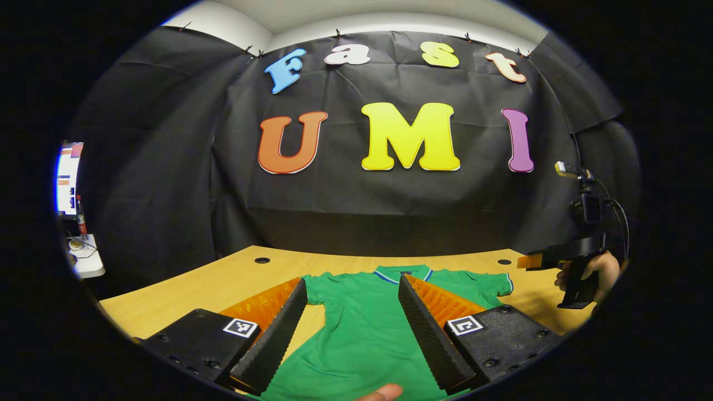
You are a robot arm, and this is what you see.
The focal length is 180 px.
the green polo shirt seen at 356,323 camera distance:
25.2 cm
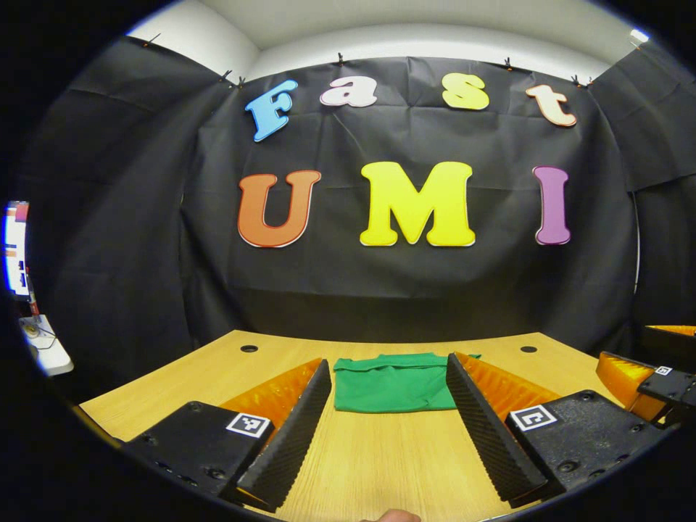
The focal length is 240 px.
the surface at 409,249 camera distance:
62.7 cm
